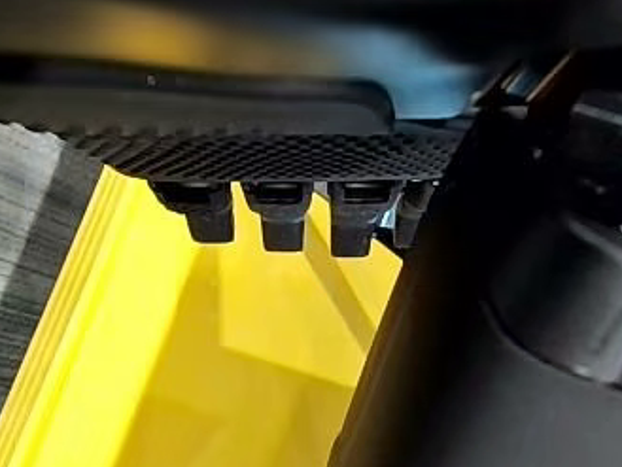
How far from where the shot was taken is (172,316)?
0.539 meters

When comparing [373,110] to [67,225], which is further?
[67,225]

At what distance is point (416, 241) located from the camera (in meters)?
0.071

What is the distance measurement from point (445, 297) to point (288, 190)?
9.4cm

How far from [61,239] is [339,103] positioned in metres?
0.660

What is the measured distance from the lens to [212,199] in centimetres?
17.4

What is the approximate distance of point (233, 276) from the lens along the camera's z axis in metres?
0.579

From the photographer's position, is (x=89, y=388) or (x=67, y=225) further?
(x=67, y=225)

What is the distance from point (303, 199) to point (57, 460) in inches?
17.56

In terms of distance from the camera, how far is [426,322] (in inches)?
2.50

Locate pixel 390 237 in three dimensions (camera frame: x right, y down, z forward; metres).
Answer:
(0.029, 0.002, 0.212)

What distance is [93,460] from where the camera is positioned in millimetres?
511

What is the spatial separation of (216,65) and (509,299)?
0.037m

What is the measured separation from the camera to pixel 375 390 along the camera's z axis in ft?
0.237

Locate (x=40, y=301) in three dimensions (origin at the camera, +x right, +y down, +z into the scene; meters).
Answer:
(-0.307, 0.079, 0.652)

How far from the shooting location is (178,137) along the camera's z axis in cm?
7.9

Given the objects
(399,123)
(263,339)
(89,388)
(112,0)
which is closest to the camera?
(112,0)

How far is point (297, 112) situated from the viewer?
0.065 m

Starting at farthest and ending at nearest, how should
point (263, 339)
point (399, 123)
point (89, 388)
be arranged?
point (263, 339) → point (89, 388) → point (399, 123)

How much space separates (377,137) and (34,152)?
2.039ft

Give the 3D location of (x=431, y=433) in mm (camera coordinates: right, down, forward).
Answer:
(14, 23, 63)

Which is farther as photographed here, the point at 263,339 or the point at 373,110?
the point at 263,339
